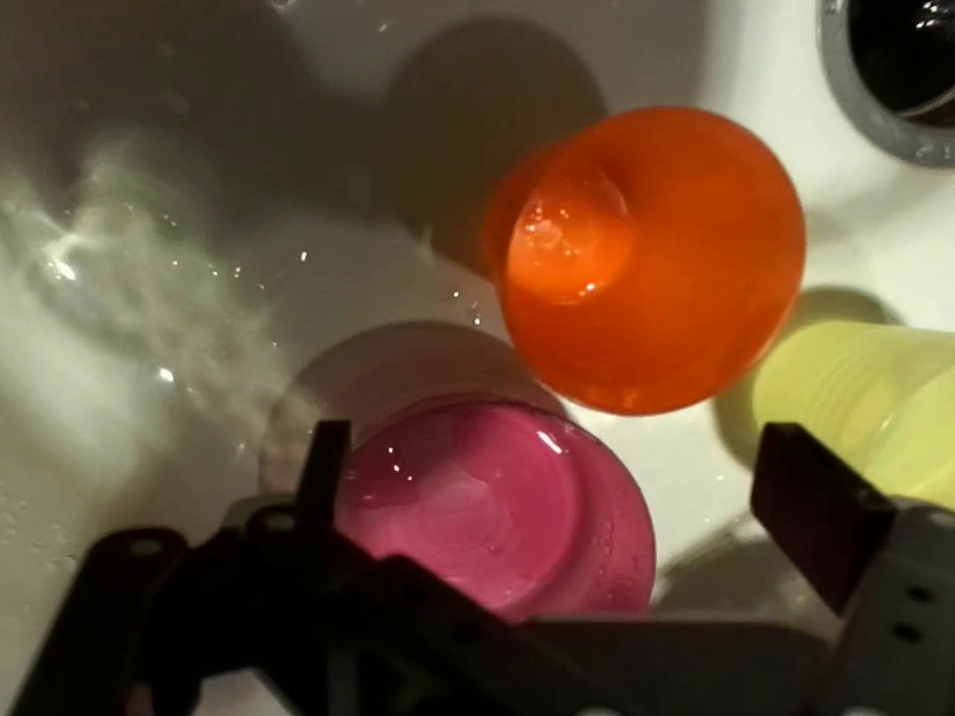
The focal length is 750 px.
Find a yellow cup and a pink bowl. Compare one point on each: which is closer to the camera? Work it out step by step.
Yellow cup: pixel (926, 401), depth ≈ 19.7 cm
Pink bowl: pixel (486, 491), depth ≈ 28.3 cm
Compare the depths: 19.7 < 28.3
Answer: yellow cup
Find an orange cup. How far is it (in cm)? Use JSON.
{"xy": [645, 236], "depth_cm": 24.5}
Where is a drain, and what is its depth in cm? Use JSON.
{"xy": [940, 64], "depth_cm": 27.1}
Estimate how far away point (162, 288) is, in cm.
26.0
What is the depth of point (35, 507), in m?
0.279
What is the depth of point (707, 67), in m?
0.248
